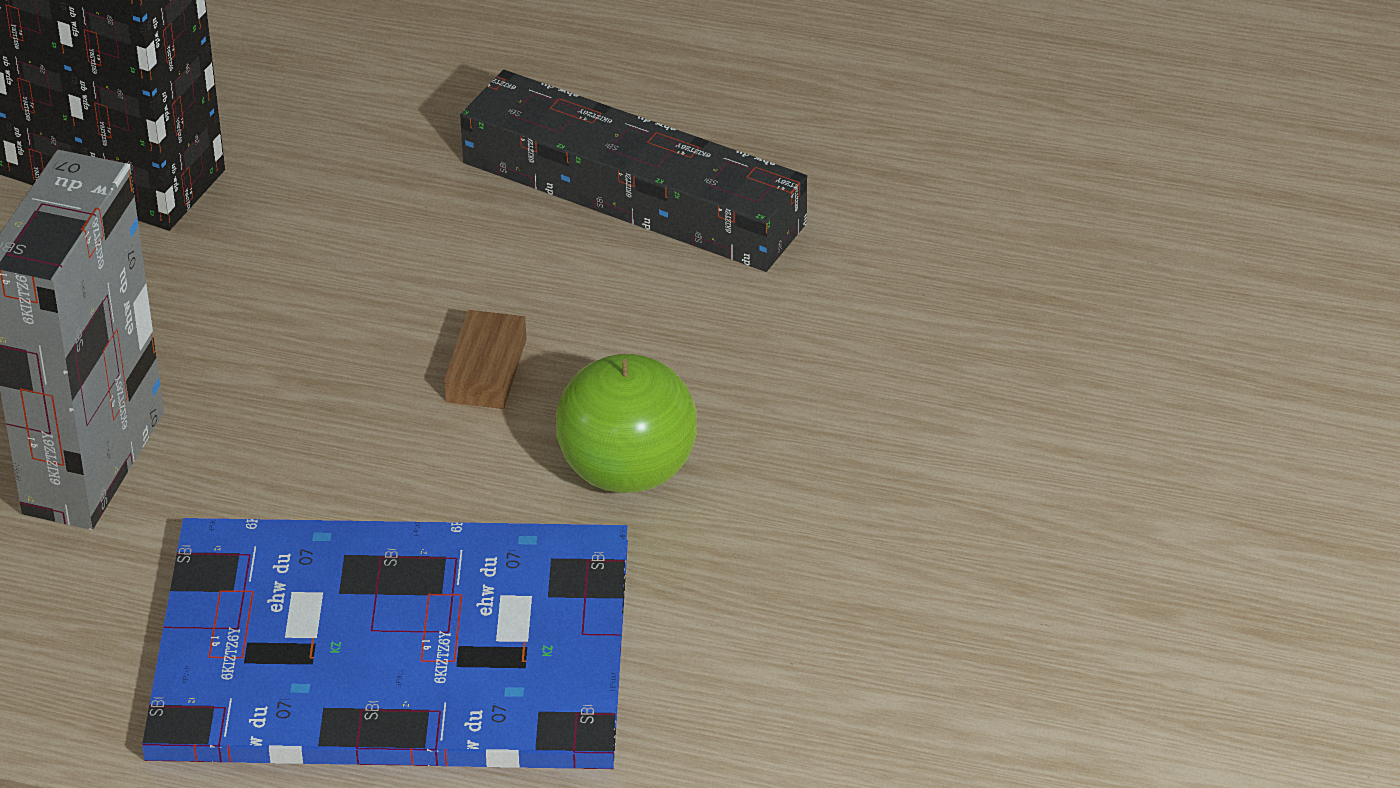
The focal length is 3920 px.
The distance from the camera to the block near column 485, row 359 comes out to 2.1 m.
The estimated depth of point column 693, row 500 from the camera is 2.0 m.
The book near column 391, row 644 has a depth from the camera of 1.9 m.
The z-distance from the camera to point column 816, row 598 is 2.0 m.
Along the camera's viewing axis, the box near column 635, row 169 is 2.2 m out.
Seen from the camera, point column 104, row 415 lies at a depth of 2.0 m.
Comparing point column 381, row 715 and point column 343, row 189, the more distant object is point column 343, row 189.
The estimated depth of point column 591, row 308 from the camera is 2.1 m.
